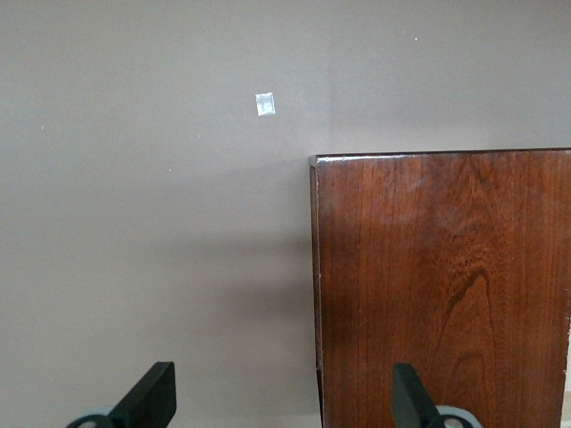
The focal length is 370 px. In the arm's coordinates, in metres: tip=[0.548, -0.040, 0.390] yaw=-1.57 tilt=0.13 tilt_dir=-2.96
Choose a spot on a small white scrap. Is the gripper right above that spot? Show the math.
Small white scrap: at (265, 102)
Spot straight below the gripper: (294, 218)
Gap right in the image: about -0.036 m
Gap up in the image: about 0.166 m
Image right, in the arm's axes = (cos(yaw), sin(yaw)) = (cos(-1.57), sin(-1.57)) = (0.001, -1.000)
Image up, in the arm's axes = (-sin(yaw), cos(yaw)) = (1.000, 0.001)
Move = gap right * image right + gap up * image up = -0.036 * (0.001, -1.000) + 0.166 * (1.000, 0.001) = (0.166, 0.036) m
New position = tip + move = (0.548, -0.040) + (0.166, 0.036) = (0.714, -0.004) m
Length of the move = sqrt(0.166^2 + 0.036^2) = 0.170 m
Lined up (within 0.02 m)? 0.170 >= 0.02, so no
